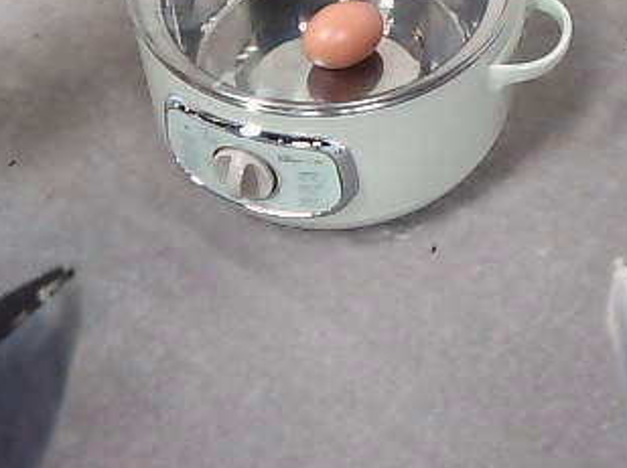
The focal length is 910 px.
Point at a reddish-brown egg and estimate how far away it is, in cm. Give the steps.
Pixel: (341, 33)
Edges: (303, 35), (382, 35)
Size in pixels = 382 - 303 = 79 px
Real size ≈ 5.2 cm
Distance from the camera = focal length * real size / size in pixels = 910 * 5.2 / 79 = 59.9 cm
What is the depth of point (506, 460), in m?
0.502
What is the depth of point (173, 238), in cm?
59.5
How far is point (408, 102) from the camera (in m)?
0.494
